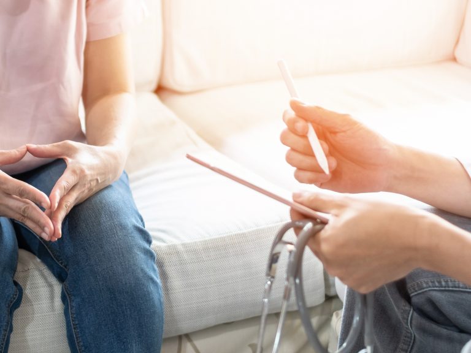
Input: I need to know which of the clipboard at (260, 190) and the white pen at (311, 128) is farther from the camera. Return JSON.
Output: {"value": "white pen"}
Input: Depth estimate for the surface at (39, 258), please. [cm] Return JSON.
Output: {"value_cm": 155}
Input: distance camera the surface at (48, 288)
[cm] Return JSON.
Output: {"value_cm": 151}
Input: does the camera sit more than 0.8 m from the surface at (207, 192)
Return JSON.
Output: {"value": true}
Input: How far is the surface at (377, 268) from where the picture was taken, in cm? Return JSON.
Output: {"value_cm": 116}
